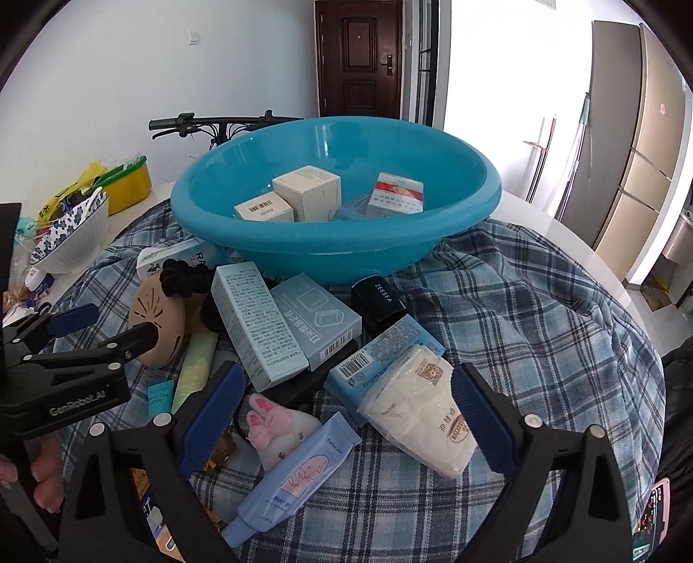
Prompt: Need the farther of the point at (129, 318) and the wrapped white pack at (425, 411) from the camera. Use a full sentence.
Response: Comparing how far the point at (129, 318) and the wrapped white pack at (425, 411) are from the camera, the farther is the point at (129, 318).

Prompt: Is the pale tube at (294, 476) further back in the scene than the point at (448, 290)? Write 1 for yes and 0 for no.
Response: 0

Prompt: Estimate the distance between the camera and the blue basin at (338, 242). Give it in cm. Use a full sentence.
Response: The distance between the lens and the blue basin at (338, 242) is 14 cm.

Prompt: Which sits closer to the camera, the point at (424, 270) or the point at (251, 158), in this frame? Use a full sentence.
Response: Measured from the camera, the closer of the point at (424, 270) and the point at (251, 158) is the point at (424, 270).

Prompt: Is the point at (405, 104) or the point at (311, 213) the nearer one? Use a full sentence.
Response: Looking at the point at (405, 104) and the point at (311, 213), what sits nearer the lens is the point at (311, 213).

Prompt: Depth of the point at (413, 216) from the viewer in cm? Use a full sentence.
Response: Seen from the camera, the point at (413, 216) lies at a depth of 15 cm.

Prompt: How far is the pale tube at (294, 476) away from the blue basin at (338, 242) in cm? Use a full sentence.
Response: The distance from the pale tube at (294, 476) to the blue basin at (338, 242) is 13 cm.

